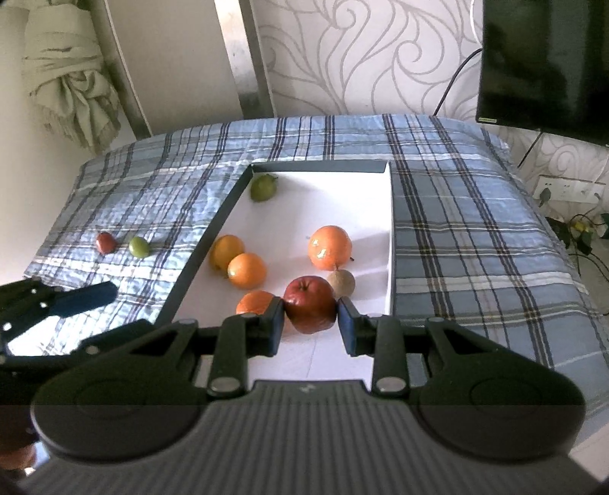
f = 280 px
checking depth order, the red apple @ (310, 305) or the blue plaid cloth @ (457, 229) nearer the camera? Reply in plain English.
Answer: The red apple is the nearer one.
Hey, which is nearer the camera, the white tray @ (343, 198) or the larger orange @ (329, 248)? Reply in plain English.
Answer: The larger orange is the nearer one.
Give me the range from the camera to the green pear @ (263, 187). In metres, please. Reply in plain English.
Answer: Roughly 0.338 m from the viewpoint.
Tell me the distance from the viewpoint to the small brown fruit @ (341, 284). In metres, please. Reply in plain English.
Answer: Depth: 0.218 m.
